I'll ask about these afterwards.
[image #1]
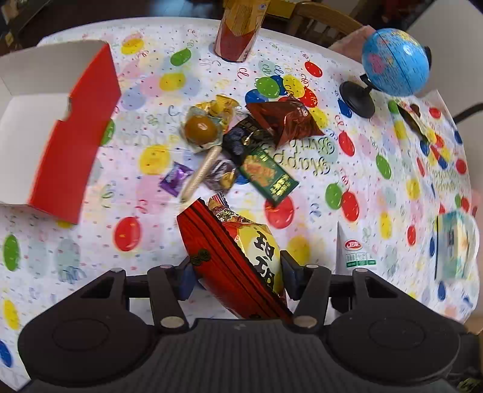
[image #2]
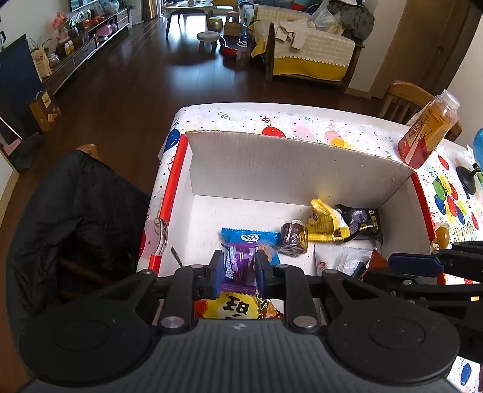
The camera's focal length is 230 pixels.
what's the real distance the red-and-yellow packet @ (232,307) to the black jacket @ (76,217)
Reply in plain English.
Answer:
A string stretched from the red-and-yellow packet @ (232,307) to the black jacket @ (76,217) would measure 0.277 m.
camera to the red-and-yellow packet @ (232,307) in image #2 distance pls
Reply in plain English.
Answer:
The distance between the lens and the red-and-yellow packet @ (232,307) in image #2 is 0.167 m.
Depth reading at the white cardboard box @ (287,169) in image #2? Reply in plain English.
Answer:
The camera's distance to the white cardboard box @ (287,169) in image #2 comes out to 0.248 m.
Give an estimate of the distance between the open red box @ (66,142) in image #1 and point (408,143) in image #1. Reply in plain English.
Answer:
The Euclidean distance from the open red box @ (66,142) in image #1 to point (408,143) in image #1 measures 0.616 m.
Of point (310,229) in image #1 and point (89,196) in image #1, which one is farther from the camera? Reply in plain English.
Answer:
Looking at point (89,196) in image #1 and point (310,229) in image #1, the one further back is point (310,229) in image #1.
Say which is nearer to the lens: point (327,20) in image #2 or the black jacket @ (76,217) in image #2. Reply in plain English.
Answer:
In the comparison between point (327,20) in image #2 and the black jacket @ (76,217) in image #2, the closer to the camera is the black jacket @ (76,217) in image #2.
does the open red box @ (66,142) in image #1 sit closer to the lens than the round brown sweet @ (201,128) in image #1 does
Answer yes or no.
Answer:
yes
